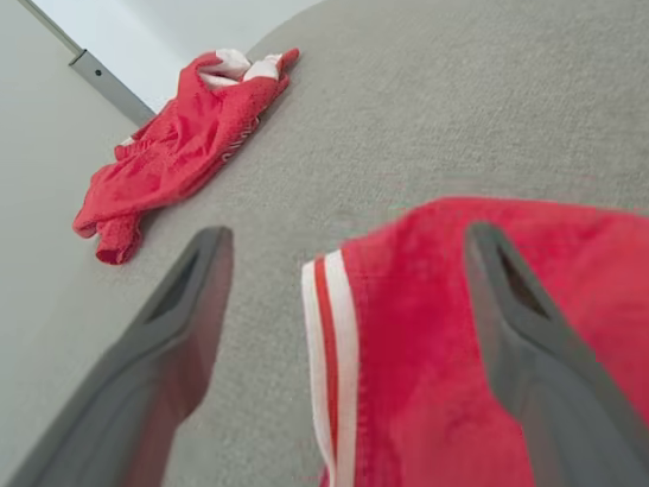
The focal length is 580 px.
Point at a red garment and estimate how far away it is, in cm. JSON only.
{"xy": [175, 153], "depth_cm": 41.8}
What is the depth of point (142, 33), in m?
1.119
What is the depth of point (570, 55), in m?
0.259
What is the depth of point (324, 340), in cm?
16.9
